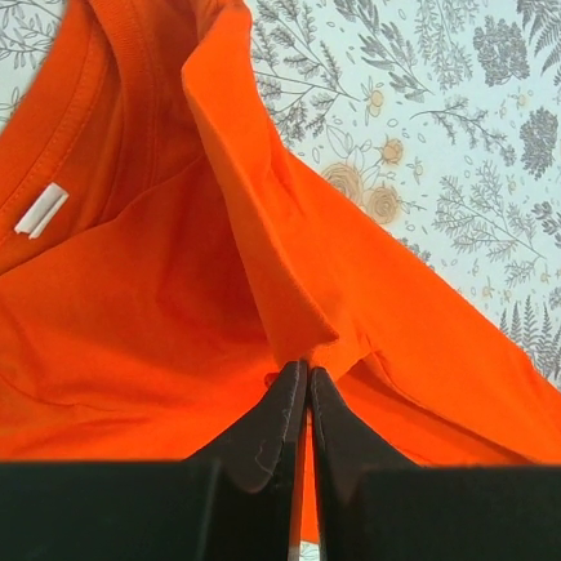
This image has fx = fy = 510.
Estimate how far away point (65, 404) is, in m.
0.258
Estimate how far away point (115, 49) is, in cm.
24.5
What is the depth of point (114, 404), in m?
0.276
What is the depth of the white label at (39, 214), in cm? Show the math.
Physical size ~ 2.9 cm
Endpoints: (24, 234), (61, 188)
Apparent size = sqrt((61 - 24)**2 + (234 - 188)**2) = 59 px
Distance from the camera = focal length * physical size / apparent size = 510 * 2.9 / 59 = 25.1 cm
